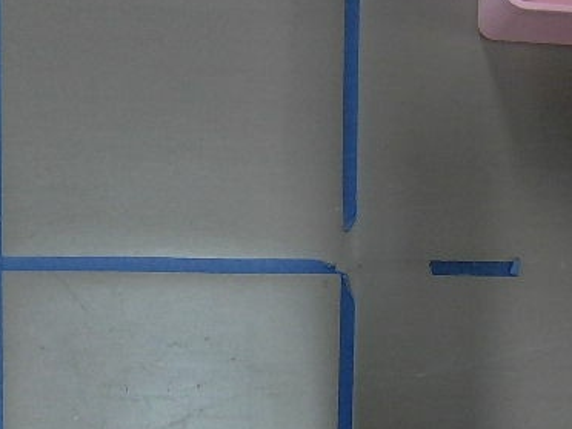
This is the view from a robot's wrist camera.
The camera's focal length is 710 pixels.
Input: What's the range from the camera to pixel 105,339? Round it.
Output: ~0.49 meters
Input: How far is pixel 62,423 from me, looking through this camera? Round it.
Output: ~0.50 meters
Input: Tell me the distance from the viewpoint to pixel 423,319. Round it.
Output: ~0.48 meters
